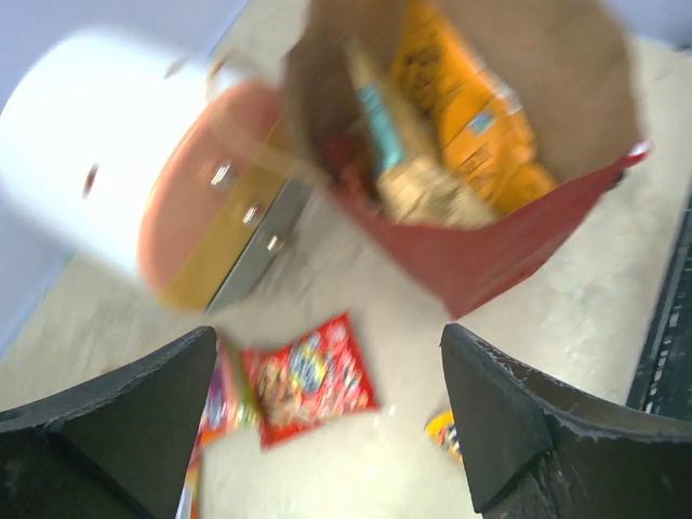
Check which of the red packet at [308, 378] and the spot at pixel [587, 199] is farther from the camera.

the red packet at [308, 378]

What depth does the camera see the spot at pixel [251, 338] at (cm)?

51.7cm

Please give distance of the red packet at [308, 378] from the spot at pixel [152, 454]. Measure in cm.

37.2cm

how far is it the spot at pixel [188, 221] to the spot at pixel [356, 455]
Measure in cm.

31.2cm

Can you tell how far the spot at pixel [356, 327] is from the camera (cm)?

51.2cm

